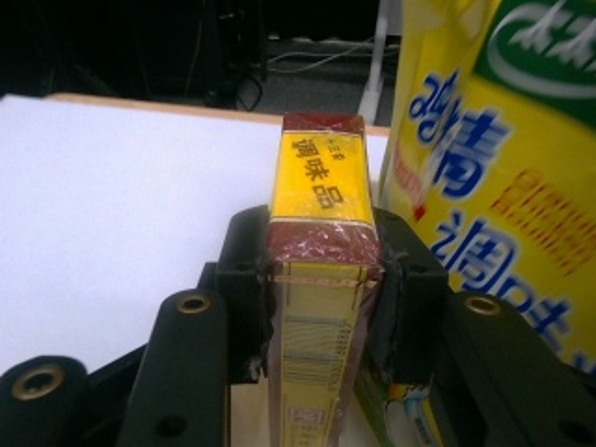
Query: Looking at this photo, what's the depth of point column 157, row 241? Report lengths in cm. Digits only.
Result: 27.6
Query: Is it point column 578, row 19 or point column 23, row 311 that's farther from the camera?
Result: point column 23, row 311
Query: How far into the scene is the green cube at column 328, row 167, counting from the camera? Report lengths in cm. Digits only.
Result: no green cube in this image
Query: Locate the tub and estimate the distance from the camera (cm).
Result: not in frame
